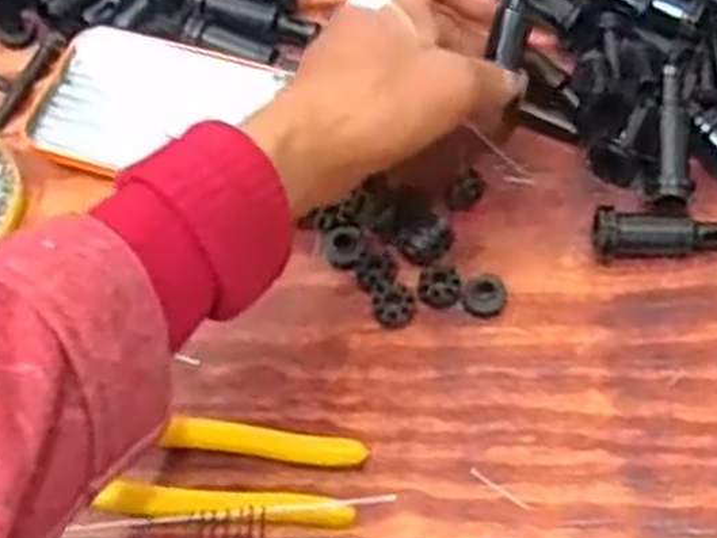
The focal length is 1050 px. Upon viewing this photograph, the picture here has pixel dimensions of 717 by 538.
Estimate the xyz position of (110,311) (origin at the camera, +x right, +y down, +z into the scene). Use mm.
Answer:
(-75, 13, 343)

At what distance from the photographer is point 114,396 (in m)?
0.352

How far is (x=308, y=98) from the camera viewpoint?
392 mm

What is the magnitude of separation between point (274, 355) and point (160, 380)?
0.374 feet

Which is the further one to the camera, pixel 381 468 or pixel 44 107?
pixel 44 107

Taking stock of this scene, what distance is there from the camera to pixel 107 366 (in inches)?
13.58

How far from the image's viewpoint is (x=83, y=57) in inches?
21.96

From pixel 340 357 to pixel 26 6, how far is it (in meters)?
0.265

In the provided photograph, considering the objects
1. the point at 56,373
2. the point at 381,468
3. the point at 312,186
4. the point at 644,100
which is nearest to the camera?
the point at 56,373

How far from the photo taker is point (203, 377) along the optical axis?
0.481 m

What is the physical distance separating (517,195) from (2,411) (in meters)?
0.265

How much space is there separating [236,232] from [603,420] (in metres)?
0.179

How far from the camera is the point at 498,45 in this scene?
0.482 metres

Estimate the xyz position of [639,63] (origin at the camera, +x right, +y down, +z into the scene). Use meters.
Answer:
(0.139, -0.103, 0.508)

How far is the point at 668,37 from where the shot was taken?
0.523 m

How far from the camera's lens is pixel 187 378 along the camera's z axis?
48.4cm

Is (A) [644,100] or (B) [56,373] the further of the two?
(A) [644,100]

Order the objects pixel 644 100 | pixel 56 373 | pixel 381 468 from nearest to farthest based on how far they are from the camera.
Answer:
pixel 56 373 → pixel 381 468 → pixel 644 100

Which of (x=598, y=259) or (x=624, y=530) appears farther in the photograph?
(x=598, y=259)

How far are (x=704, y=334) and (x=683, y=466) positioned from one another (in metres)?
0.064

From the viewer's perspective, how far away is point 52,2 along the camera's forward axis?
0.572 m

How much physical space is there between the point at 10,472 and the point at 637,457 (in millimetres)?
246

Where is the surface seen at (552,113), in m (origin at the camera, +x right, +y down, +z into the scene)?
(0.096, -0.078, 0.514)
